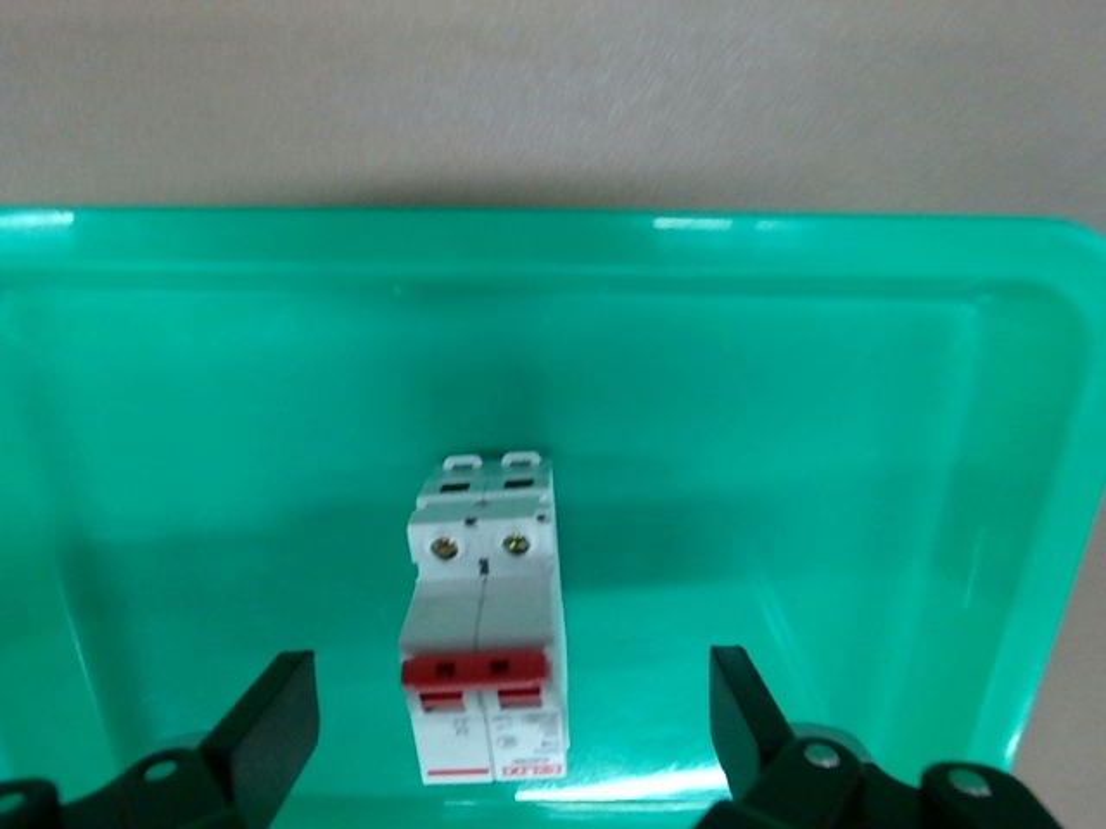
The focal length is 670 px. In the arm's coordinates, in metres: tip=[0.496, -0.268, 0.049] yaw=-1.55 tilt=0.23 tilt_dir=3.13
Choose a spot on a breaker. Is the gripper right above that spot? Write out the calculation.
Breaker: pixel (481, 639)
Spot straight below the gripper: (513, 660)
Offset right in the picture: about -0.007 m
Offset up in the picture: about 0.013 m
Picture right, in the arm's axes = (cos(yaw), sin(yaw)) = (cos(-1.55), sin(-1.55)) = (0.021, -1.000)
Picture up, in the arm's axes = (-sin(yaw), cos(yaw)) = (1.000, 0.021)
Move = offset right * picture right + offset up * picture up = -0.007 * (0.021, -1.000) + 0.013 * (1.000, 0.021) = (0.013, 0.007) m
Goal = tip + move = (0.496, -0.268) + (0.013, 0.007) = (0.509, -0.261) m
Distance to move = sqrt(0.013^2 + 0.007^2) = 0.015 m
Lined up (within 0.02 m)? 0.015 < 0.02, so yes
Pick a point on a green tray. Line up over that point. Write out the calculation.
Green tray: pixel (819, 427)
Spot straight below the gripper: (513, 660)
Offset right in the picture: about 0.090 m
Offset up in the picture: about 0.040 m
Picture right, in the arm's axes = (cos(yaw), sin(yaw)) = (cos(-1.55), sin(-1.55)) = (0.021, -1.000)
Picture up, in the arm's axes = (-sin(yaw), cos(yaw)) = (1.000, 0.021)
Move = offset right * picture right + offset up * picture up = 0.090 * (0.021, -1.000) + 0.040 * (1.000, 0.021) = (0.042, -0.089) m
Goal = tip + move = (0.496, -0.268) + (0.042, -0.089) = (0.538, -0.357) m
Distance to move = sqrt(0.042^2 + (-0.089)^2) = 0.098 m
Lined up before moving (within 0.02 m)? 0.098 >= 0.02, so no
